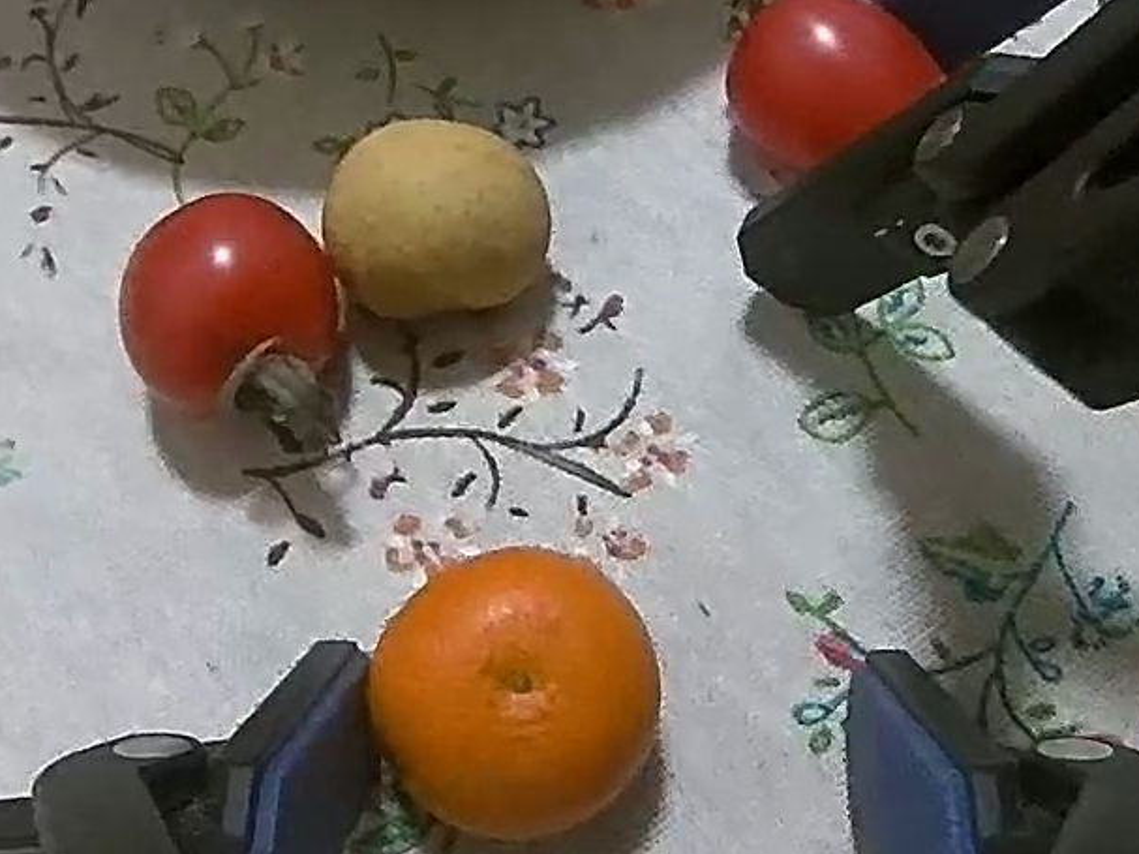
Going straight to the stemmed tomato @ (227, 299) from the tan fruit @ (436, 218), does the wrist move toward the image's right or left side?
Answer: left
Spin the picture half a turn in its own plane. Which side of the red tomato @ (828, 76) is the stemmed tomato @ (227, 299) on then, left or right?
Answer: right
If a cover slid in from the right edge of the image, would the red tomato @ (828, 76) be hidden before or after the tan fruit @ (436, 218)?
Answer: before
